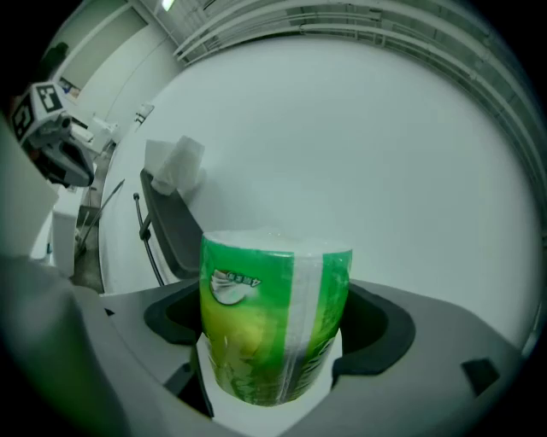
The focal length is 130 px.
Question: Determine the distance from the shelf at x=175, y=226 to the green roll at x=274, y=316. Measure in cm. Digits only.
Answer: 19.9

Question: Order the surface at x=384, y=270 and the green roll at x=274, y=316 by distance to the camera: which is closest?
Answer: green roll at x=274, y=316

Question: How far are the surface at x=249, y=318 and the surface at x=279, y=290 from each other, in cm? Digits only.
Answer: 2.6

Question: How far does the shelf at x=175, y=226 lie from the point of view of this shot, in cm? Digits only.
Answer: 17.9

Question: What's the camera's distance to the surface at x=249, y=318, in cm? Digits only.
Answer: 6.2

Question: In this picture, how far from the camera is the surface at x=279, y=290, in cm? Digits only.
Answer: 6.3

